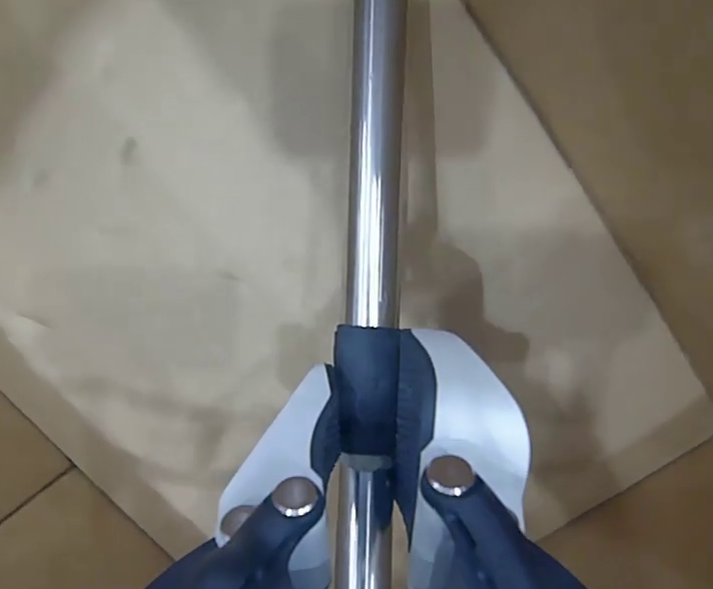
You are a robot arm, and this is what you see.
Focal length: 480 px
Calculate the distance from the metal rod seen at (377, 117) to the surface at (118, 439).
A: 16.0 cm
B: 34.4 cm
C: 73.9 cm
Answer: A
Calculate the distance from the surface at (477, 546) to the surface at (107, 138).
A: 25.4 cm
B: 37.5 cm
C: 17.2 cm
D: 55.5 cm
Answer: C
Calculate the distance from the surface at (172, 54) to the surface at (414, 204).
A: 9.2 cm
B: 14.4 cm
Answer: A
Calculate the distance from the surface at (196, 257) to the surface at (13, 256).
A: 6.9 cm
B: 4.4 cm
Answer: A
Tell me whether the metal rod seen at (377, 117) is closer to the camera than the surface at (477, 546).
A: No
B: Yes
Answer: A
